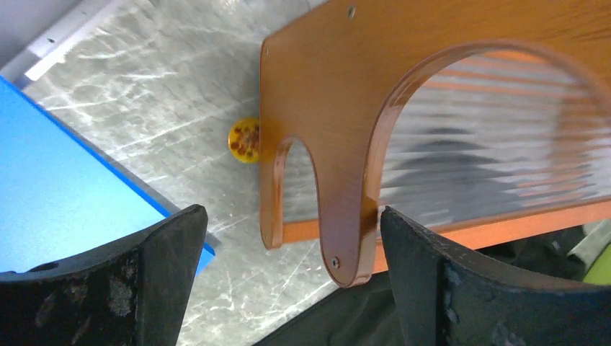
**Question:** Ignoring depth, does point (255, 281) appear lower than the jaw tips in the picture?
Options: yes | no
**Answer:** yes

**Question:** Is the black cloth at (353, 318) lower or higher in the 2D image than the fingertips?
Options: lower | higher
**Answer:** lower

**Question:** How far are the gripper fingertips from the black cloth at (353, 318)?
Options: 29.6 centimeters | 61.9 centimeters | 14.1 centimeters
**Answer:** 29.6 centimeters

